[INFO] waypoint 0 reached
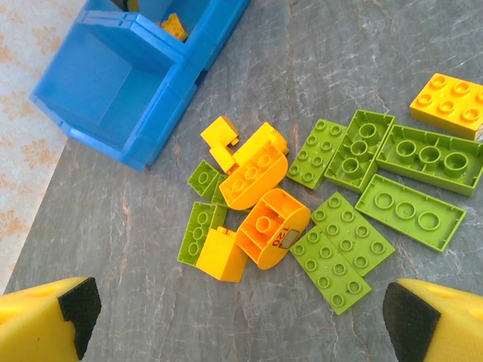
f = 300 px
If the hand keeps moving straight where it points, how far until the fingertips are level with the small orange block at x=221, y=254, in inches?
5.5 inches
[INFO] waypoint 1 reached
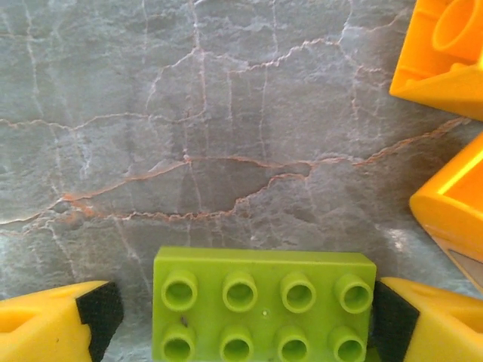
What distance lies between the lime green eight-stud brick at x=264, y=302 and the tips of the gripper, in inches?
0.5 inches
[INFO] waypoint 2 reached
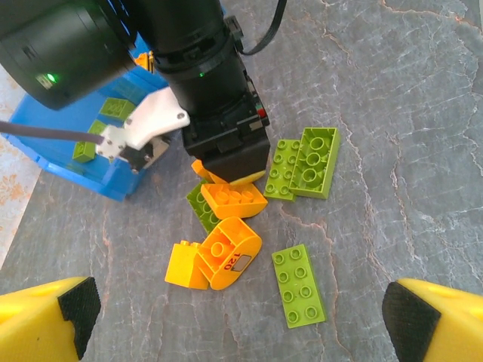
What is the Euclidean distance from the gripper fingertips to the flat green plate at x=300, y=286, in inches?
6.8 inches
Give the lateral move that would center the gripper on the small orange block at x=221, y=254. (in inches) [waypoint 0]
Left 0.7 inches
